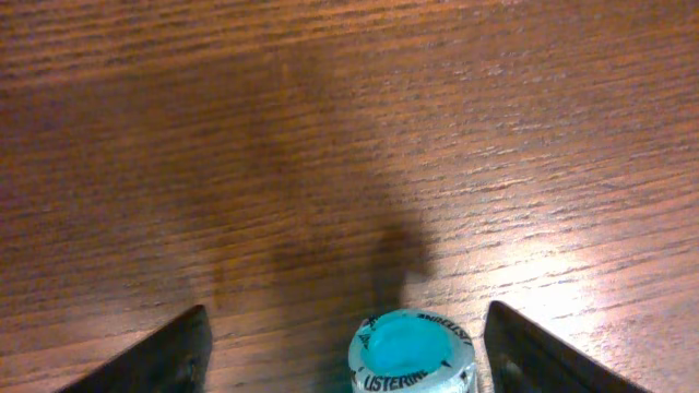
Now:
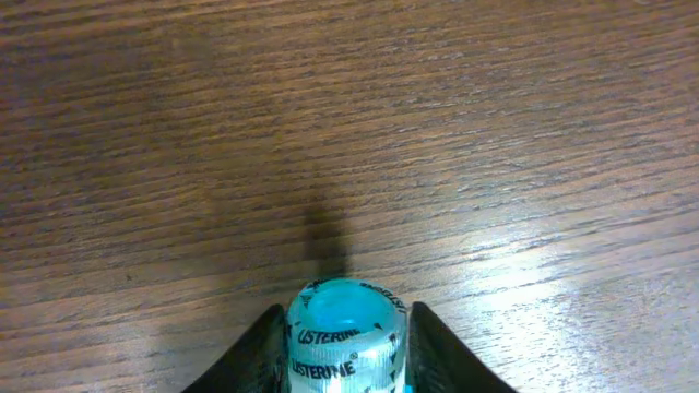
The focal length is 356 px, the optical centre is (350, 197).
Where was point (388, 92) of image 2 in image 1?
[490, 114]
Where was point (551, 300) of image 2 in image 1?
[638, 322]
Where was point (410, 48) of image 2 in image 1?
[514, 70]
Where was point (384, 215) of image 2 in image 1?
[479, 238]
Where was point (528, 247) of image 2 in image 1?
[618, 267]
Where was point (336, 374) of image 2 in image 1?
out of view
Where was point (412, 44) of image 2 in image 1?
[517, 66]
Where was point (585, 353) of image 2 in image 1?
[672, 375]
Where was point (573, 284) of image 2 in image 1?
[662, 305]
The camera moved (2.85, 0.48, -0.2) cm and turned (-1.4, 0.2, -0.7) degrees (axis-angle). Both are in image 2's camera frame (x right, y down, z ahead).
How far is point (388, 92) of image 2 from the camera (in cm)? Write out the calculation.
Same point in image 1: (490, 114)
Lens distortion: small
Without the rotation = (490, 114) rotated by (1.4, -0.2, 0.7) degrees = (490, 107)
Disparity in x = 490 - 388 = 102 px
Pixels from centre = 490 - 350 = 140 px
Depth = (focal length * move right - pixels from centre * move ahead) / disparity = (356 * 2.85 - 140 * (-0.2)) / 102 = (1014.6 - (-28)) / 102 = 1042.6 / 102 = 10.2 cm
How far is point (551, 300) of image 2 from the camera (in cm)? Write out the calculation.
Same point in image 1: (638, 322)
Lens distortion: small
Without the rotation = (638, 322) rotated by (1.4, -0.2, 0.7) degrees = (632, 315)
Disparity in x = 632 - 551 = 81 px
Pixels from centre = 632 - 350 = 282 px
Depth = (focal length * move right - pixels from centre * move ahead) / disparity = (356 * 2.85 - 282 * (-0.2)) / 81 = (1014.6 - (-56.4)) / 81 = 1071 / 81 = 13.2 cm
